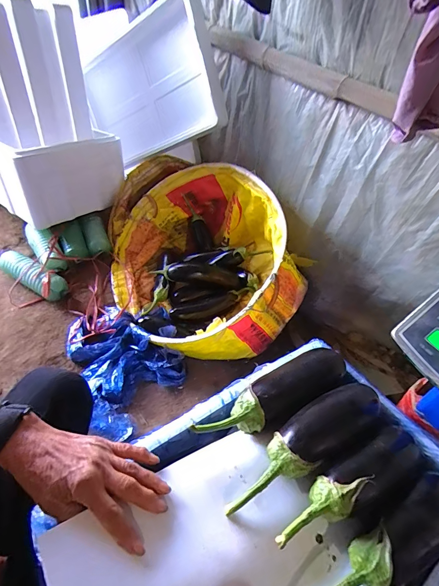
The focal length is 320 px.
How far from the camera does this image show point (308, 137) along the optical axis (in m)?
0.88

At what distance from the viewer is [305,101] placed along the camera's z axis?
0.86 m

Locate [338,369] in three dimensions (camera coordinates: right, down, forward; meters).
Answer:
(0.201, 0.129, 0.547)

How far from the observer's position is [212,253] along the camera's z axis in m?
1.10

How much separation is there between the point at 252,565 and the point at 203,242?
99.2 cm

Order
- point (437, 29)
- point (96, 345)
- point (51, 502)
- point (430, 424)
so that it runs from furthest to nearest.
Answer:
point (96, 345), point (430, 424), point (437, 29), point (51, 502)

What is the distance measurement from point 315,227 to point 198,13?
0.77 metres

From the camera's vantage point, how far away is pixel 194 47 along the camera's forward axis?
1011 millimetres

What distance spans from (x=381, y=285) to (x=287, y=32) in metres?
0.69

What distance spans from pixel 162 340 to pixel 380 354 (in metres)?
0.64

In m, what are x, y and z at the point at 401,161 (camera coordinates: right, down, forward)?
(0.404, -0.291, 0.718)

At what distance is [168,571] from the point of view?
318 mm

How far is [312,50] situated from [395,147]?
12.88 inches

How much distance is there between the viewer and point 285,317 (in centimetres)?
91.5

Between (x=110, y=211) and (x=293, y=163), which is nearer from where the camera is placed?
(x=293, y=163)

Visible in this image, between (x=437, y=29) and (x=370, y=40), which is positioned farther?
(x=370, y=40)

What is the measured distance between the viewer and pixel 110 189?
1.27 meters

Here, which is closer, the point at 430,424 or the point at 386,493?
the point at 386,493

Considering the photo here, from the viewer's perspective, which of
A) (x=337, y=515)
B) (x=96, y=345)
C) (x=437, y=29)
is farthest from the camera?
(x=96, y=345)

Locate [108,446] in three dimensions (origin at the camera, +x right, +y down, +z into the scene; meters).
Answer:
(-0.126, 0.174, 0.366)

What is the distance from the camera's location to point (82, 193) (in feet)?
4.08

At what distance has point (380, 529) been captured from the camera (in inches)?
14.72

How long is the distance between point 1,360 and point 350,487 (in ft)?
2.74
